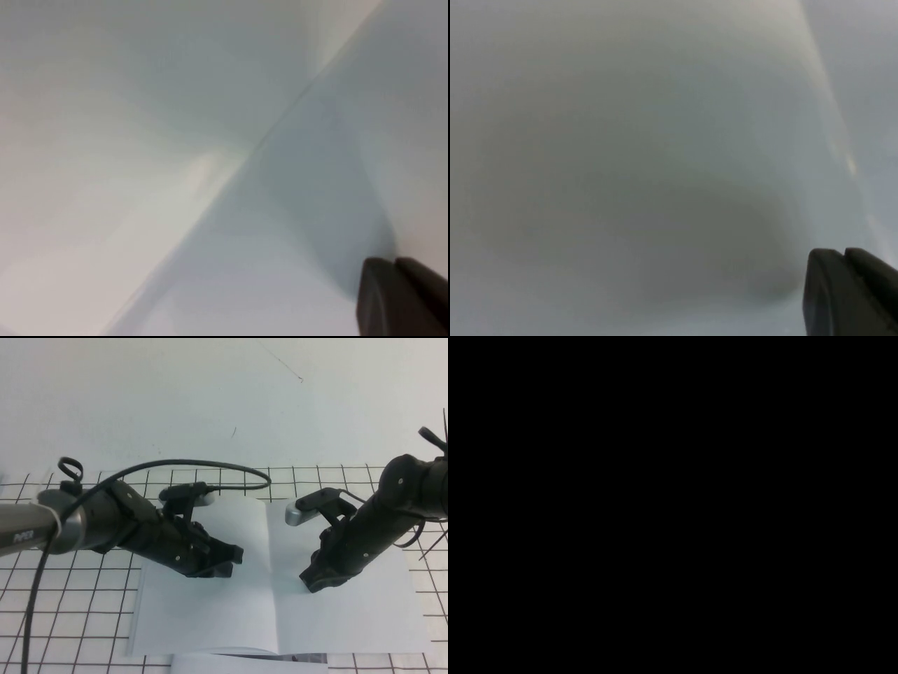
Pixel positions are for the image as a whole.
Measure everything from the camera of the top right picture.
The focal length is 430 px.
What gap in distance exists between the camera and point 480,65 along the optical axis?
0.146 meters

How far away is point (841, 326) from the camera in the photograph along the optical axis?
0.075 meters

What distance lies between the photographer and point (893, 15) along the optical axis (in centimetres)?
22.5

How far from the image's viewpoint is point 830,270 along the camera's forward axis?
0.317 feet

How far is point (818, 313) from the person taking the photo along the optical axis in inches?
3.95

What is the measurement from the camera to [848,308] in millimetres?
81

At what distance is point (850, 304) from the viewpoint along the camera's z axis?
82 millimetres

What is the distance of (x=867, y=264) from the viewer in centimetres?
10.0

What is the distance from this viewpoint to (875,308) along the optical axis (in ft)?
0.268

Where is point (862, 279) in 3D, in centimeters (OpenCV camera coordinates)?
(4.1, 2.4, 9.4)

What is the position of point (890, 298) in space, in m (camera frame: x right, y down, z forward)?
(0.044, 0.026, 0.087)

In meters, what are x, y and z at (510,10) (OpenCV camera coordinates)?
(-0.057, -0.055, 0.152)
